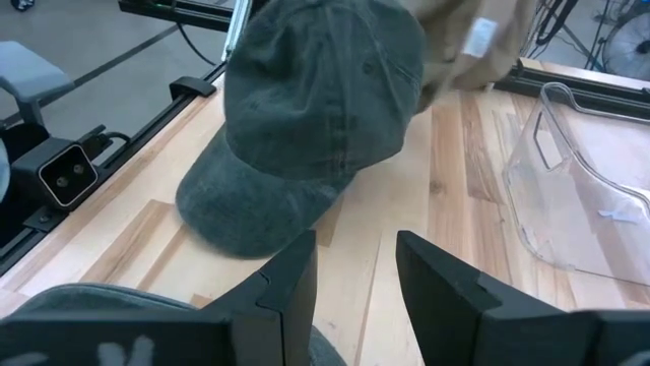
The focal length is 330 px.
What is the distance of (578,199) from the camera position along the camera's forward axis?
1.245 feet

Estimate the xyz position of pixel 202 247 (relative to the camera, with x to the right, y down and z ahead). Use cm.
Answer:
(-10.5, 5.3, 28.0)

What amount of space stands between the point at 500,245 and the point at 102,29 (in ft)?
9.762

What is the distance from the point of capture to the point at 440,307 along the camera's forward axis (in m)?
0.074

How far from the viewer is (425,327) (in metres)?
0.083

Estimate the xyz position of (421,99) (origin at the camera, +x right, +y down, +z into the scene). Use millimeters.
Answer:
(90, -80, 308)

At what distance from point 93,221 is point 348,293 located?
0.230 meters

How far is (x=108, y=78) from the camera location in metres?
1.925

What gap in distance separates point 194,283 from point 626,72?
12.013 ft

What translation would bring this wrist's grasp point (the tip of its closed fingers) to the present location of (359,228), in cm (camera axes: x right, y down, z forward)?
(2.1, 2.2, 20.6)

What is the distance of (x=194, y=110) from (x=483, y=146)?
0.379 metres

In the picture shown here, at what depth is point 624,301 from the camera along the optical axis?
0.946 ft

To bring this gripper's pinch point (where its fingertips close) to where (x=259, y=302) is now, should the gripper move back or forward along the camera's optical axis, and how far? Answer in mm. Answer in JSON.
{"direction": "back", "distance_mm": 48}

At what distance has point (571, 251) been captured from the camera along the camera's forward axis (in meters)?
0.323

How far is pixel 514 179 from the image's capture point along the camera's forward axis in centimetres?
39.4

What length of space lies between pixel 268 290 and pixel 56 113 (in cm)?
211.5

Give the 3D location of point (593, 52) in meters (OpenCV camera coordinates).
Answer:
(2.313, -1.148, 2.824)

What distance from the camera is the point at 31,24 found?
7.575ft

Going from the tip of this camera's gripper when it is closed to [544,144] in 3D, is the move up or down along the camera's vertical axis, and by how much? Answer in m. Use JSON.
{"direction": "up", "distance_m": 0.057}

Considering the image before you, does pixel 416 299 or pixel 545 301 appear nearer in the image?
pixel 416 299

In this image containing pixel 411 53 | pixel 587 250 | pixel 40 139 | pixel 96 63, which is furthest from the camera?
pixel 96 63

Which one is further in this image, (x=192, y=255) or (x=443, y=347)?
(x=192, y=255)

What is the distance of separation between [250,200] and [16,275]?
0.594 ft

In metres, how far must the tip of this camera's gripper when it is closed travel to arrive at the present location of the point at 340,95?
0.127

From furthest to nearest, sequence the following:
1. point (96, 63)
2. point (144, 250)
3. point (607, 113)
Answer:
point (96, 63) → point (607, 113) → point (144, 250)

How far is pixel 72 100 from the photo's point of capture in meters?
1.745
